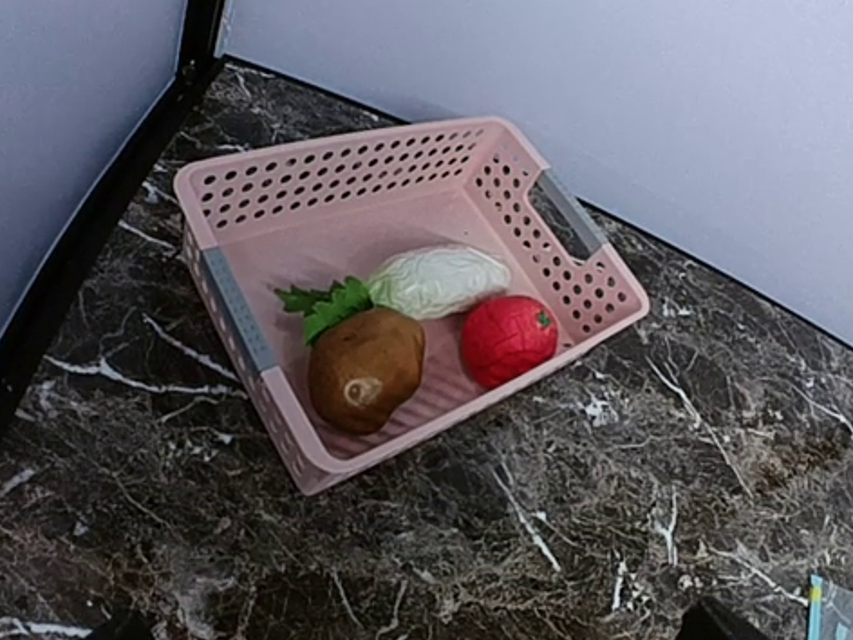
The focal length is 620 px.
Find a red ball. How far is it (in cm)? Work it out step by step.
Pixel: (512, 329)
Endpoints: (463, 358), (550, 314)
Span in the image = sqrt((550 - 463)^2 + (358 - 314)^2) = 97 px
True span: about 6.8 cm
Distance from the camera = focal length * true span / span in the image = 620 * 6.8 / 97 = 43.5 cm
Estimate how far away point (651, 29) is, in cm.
49.0
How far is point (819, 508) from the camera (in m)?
0.529
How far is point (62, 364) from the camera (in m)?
0.347
